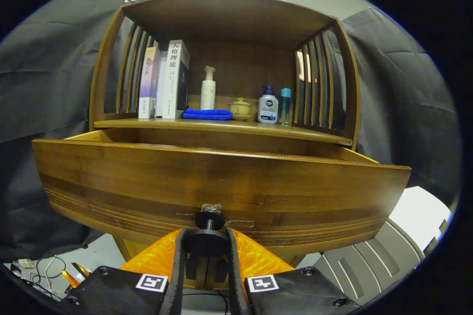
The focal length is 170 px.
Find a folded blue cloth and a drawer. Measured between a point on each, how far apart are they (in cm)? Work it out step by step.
Folded blue cloth: pixel (206, 114), depth ≈ 45.7 cm
Drawer: pixel (217, 182), depth ≈ 14.6 cm
Offset in the image plane ≈ 17.0 cm
Depth offset = 45.7 - 14.6 = 31.1 cm
Distance = √(offset in the image plane² + depth offset²) = √(17.0² + 31.1²) = 35.4 cm
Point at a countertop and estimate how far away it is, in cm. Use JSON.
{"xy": [318, 133], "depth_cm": 30.0}
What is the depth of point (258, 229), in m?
0.161
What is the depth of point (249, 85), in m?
0.570
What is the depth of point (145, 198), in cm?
15.6
